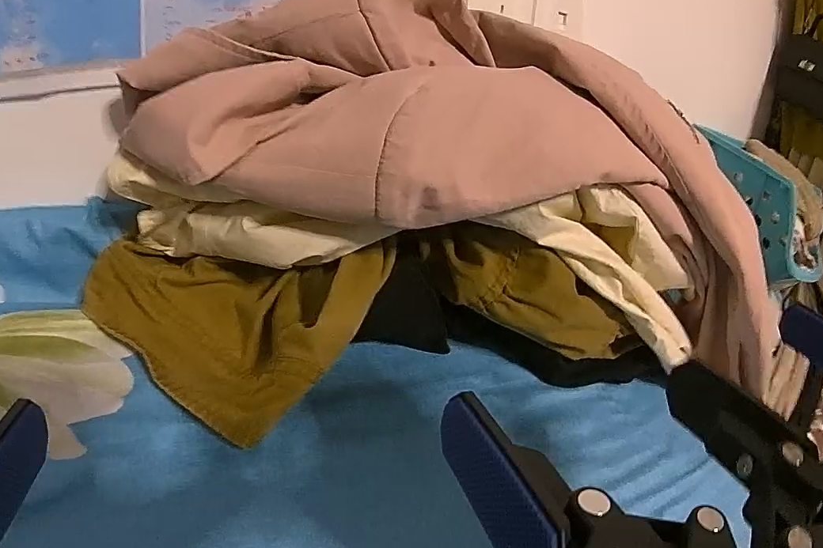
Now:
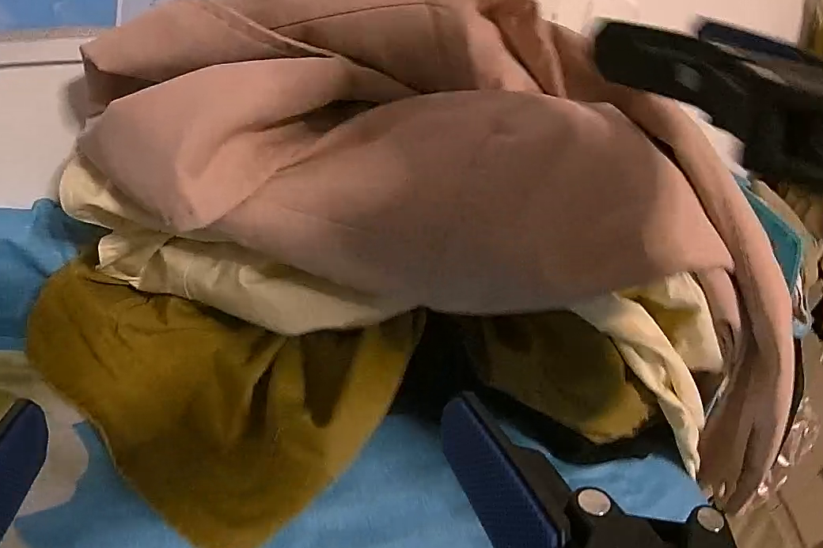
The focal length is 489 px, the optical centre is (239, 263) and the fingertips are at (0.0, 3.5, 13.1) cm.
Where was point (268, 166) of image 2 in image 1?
[254, 137]
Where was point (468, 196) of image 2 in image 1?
[395, 139]
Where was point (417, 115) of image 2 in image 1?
[360, 92]
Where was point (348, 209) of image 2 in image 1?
[310, 157]
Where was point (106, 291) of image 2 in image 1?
[147, 258]
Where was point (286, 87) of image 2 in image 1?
[262, 83]
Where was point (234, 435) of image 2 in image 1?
[250, 357]
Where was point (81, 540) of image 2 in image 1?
[126, 438]
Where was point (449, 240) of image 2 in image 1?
[385, 173]
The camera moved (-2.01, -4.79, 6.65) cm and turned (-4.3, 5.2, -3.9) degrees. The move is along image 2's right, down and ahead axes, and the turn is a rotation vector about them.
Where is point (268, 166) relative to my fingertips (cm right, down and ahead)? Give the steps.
Match in image 1: (254, 137)
Lens distortion: small
Without the rotation = (254, 137) rotated by (4.3, -5.2, 3.9) degrees = (219, 97)
Shift in y = 97 - 166 = -69 px
Pixels from centre = 97 - 263 = -166 px
Depth = (focal length × move down - pixels from centre × move ahead) / shift = (489 × (-4.79) - (-166) × 6.65) / (-69) = (-2342.31 - (-1103.9)) / (-69) = -1238.41 / (-69) = 17.9 cm
Right of the camera = (x - centre x) × depth / focal length = (268 - 239) × 17.9 / 489 = 1.1 cm
Down from the camera = (y - centre y) × depth / focal length = (166 - 263) × 17.9 / 489 = -3.6 cm
Offset = (right, down, depth) - fingertips = (1.1, -3.6, 17.9) - (0.0, 3.5, 13.1) = (1.1, -7.1, 4.8) cm
Between the fingers? no
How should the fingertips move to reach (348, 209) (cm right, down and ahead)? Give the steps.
Match in image 1: (310, 157)
Lens distortion: small
Without the rotation = (310, 157) rotated by (4.3, -5.2, 3.9) degrees = (274, 123)
Shift in y = 123 - 209 = -86 px
Pixels from centre = 123 - 263 = -140 px
Depth = (focal length × move down - pixels from centre × move ahead) / shift = (489 × (-4.79) - (-140) × 6.65) / (-86) = (-2342.31 - (-931)) / (-86) = -1411.31 / (-86) = 16.4 cm
Right of the camera = (x - centre x) × depth / focal length = (348 - 239) × 16.4 / 489 = 3.7 cm
Down from the camera = (y - centre y) × depth / focal length = (209 - 263) × 16.4 / 489 = -1.8 cm
Offset = (right, down, depth) - fingertips = (3.7, -1.8, 16.4) - (0.0, 3.5, 13.1) = (3.7, -5.3, 3.3) cm
Between the fingers? no
